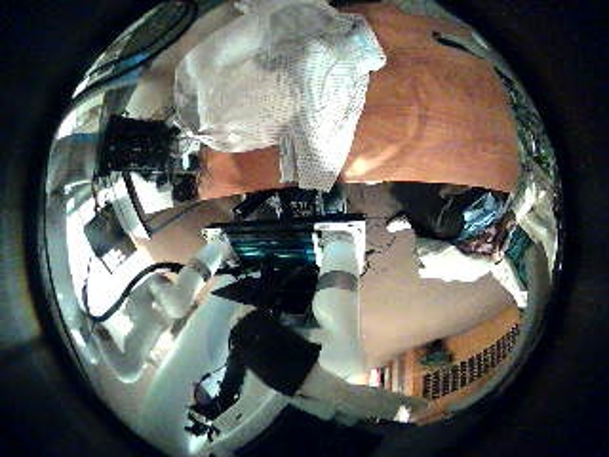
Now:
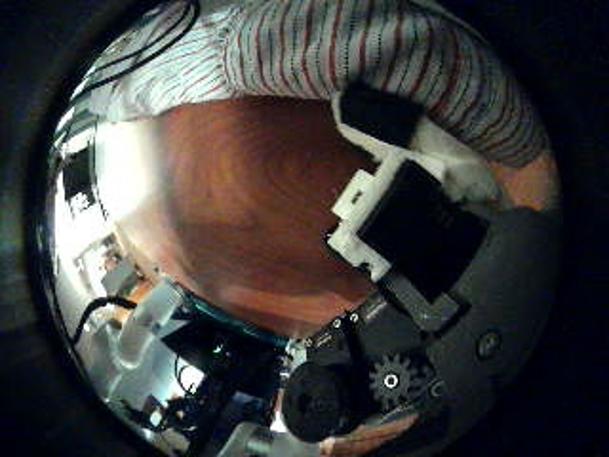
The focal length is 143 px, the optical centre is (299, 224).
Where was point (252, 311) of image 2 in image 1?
[267, 171]
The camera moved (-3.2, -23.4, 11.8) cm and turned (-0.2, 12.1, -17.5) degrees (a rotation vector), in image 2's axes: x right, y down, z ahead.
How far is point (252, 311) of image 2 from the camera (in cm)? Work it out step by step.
Same point in image 1: (267, 171)
Lens distortion: too large to triangulate
Depth by eye ≈ 14.6 cm
